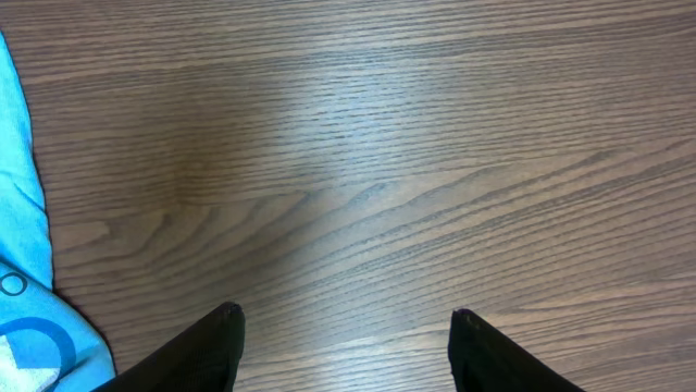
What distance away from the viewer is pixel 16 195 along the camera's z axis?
0.212 metres

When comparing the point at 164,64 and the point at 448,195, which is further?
the point at 448,195

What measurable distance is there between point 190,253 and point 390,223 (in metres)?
0.141

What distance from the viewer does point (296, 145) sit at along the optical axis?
23.9 cm

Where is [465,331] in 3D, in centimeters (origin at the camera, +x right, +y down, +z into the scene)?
(2.8, 3.2, 8.4)

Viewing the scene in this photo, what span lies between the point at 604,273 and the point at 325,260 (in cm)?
23.9

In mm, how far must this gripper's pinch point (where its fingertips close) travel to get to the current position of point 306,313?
177

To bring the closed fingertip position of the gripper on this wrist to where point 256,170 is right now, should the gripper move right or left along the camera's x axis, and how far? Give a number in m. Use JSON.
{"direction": "left", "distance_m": 0.062}

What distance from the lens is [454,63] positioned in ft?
0.806

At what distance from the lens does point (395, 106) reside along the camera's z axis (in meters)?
0.244

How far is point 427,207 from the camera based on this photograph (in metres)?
0.262

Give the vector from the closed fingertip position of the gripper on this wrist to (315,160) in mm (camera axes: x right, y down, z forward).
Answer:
(-22, -59, 147)

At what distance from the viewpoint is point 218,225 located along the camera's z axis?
9.44 inches

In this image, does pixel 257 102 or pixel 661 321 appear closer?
pixel 257 102

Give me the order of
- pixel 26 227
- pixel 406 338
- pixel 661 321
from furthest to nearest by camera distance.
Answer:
pixel 661 321 → pixel 406 338 → pixel 26 227

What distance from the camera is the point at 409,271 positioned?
0.269 metres

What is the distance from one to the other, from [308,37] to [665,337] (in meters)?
0.404

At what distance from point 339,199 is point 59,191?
17.9 centimetres

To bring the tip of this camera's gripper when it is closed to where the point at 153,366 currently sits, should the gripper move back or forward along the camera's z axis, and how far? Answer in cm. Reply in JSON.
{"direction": "back", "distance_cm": 3.5}

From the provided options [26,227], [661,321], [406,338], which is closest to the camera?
[26,227]

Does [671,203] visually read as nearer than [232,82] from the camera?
No

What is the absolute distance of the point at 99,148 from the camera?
0.220 metres

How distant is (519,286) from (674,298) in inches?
6.23

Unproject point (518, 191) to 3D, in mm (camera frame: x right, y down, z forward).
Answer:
(130, -5, 271)

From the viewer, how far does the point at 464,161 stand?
26.0 cm

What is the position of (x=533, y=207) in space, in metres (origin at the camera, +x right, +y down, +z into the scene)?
(0.144, 0.008, 0.276)

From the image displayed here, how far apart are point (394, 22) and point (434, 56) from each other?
3.6 cm
